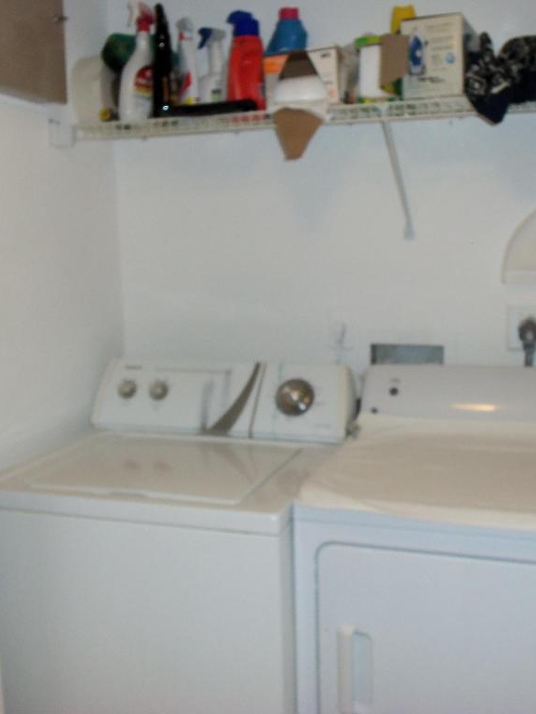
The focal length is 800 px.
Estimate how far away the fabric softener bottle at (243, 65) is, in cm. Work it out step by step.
Opposite edges: (245, 11), (245, 101)
Actual span ≈ 20.9 cm
Span in the image = 101 - 11 = 90 px
Depth = focal length · actual span / span in the image = 800 · 20.9 / 90 = 185.8 cm
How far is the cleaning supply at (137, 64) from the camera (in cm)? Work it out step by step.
Opposite edges: (140, 3), (139, 122)
Actual span ≈ 28.7 cm
Span in the image = √((140 - 139)² + (122 - 3)²) = 119 px
Depth = focal length · actual span / span in the image = 800 · 28.7 / 119 = 192.9 cm
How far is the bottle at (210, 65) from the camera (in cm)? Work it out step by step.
Opposite edges: (211, 27), (212, 102)
Actual span ≈ 18.3 cm
Span in the image = √((212 - 211)² + (102 - 27)²) = 75 px
Depth = focal length · actual span / span in the image = 800 · 18.3 / 75 = 195.2 cm
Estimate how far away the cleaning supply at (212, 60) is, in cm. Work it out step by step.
Opposite edges: (211, 27), (213, 102)
Actual span ≈ 18.2 cm
Span in the image = √((213 - 211)² + (102 - 27)²) = 75 px
Depth = focal length · actual span / span in the image = 800 · 18.2 / 75 = 194.1 cm
